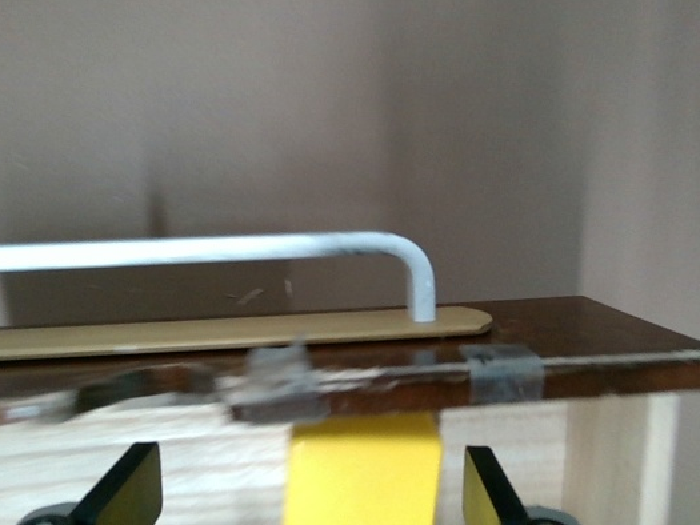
### which of pixel (x=266, y=460) and the block at (x=362, y=493) does the camera see from farther away
pixel (x=266, y=460)

### Tell me whether pixel (x=350, y=243) is closer to the camera than pixel (x=235, y=307). (Y/N)
Y.

### Quick one: depth of pixel (x=656, y=383)? [centimetres]
14.3

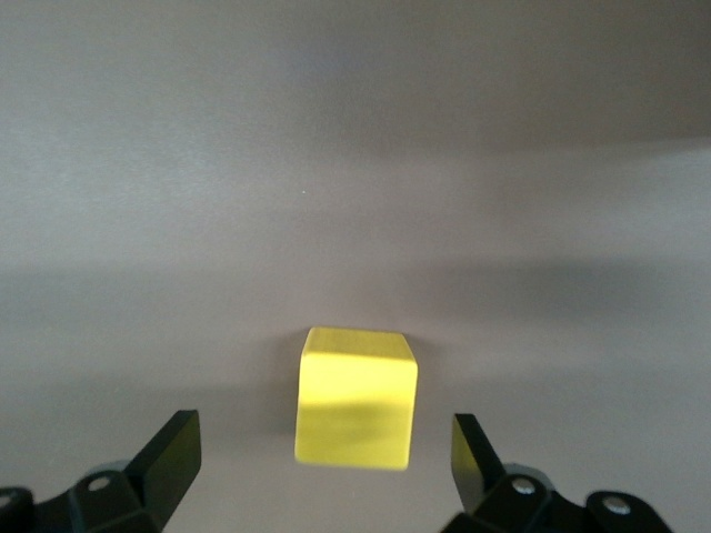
### which of the yellow block at (x=356, y=396) and pixel (x=488, y=253) does the camera see from farther away
pixel (x=488, y=253)

### Quick one: depth of pixel (x=614, y=213)? [centimetres]
22.5

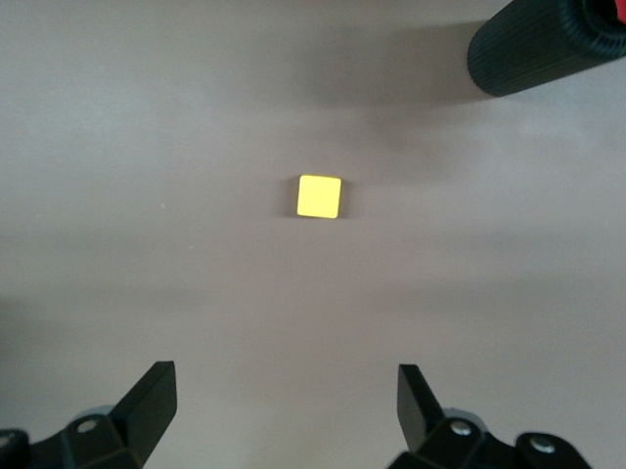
### Quick one: depth of pixel (x=58, y=183)? [centimetres]
51.2

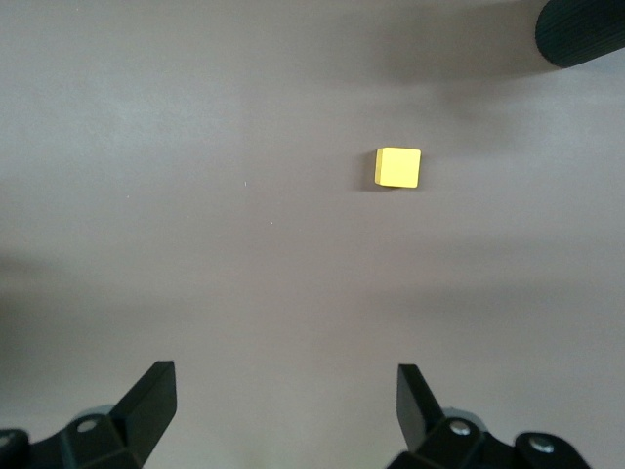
### Quick one: depth of the block at (x=397, y=168)? [centimetres]
49.3

